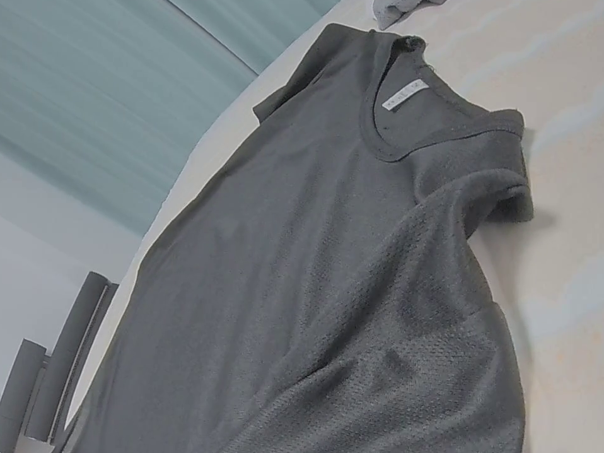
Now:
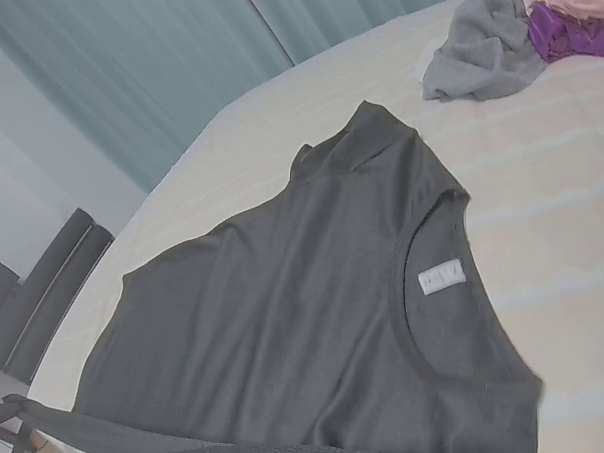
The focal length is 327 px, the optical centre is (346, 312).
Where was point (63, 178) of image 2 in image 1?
[70, 245]
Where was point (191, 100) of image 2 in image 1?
[173, 139]
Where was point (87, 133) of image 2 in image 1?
[82, 197]
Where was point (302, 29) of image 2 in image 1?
[259, 40]
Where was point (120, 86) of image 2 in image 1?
[101, 143]
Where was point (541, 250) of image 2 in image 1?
[563, 73]
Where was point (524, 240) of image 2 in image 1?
[536, 73]
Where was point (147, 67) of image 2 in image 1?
[122, 119]
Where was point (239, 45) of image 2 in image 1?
[203, 72]
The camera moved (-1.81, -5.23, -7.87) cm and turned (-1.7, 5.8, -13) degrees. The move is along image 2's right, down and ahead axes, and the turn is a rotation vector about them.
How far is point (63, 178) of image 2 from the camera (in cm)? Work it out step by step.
Match in image 1: (70, 245)
Lens distortion: too large to triangulate
Estimated depth ≈ 176.7 cm
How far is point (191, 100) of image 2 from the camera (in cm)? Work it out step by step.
Match in image 1: (173, 139)
Lens distortion: too large to triangulate
Estimated depth ≈ 162.9 cm
